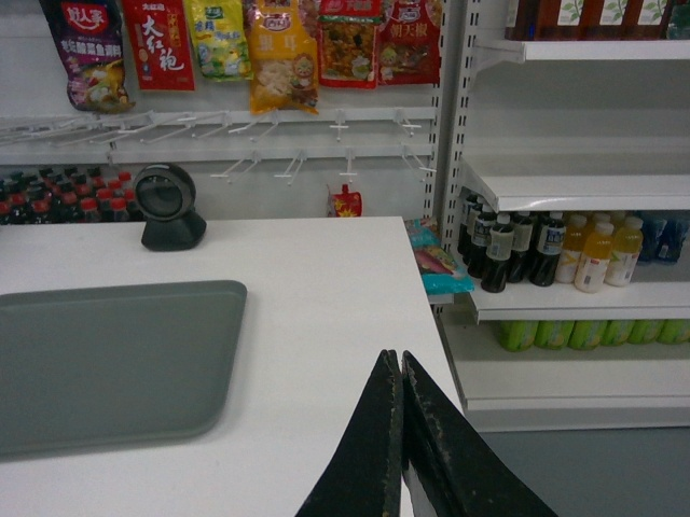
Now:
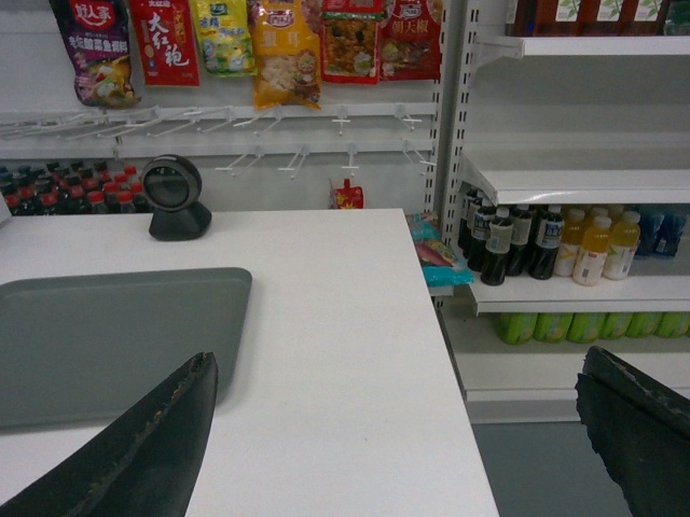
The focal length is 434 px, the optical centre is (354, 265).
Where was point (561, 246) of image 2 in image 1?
[562, 252]
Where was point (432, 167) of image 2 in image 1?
[432, 173]
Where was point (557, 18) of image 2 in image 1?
[559, 22]
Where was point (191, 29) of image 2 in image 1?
[186, 33]
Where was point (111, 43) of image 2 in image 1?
[104, 47]
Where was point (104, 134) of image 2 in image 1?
[96, 140]
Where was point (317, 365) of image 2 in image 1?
[314, 386]
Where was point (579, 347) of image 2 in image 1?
[581, 354]
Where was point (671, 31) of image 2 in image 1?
[674, 35]
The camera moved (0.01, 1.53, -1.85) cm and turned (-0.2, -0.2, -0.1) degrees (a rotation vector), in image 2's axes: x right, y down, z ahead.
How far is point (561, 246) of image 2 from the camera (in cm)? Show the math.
Match in image 1: (562, 252)
Lens distortion: small
With the camera's turn undone = (562, 252) rotated by (0.2, 0.2, 0.1) degrees = (564, 251)
Parallax in y = 251 - 246 = 5 px, too small to triangulate
Estimated depth ≈ 112.1 cm
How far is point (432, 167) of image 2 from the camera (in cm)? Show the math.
Match in image 1: (432, 173)
Lens distortion: small
With the camera's turn undone = (432, 173) rotated by (0.2, 0.2, 0.1) degrees = (434, 171)
Parallax in y = 171 - 167 = 4 px, too small to triangulate
Estimated depth ≈ 124.6 cm
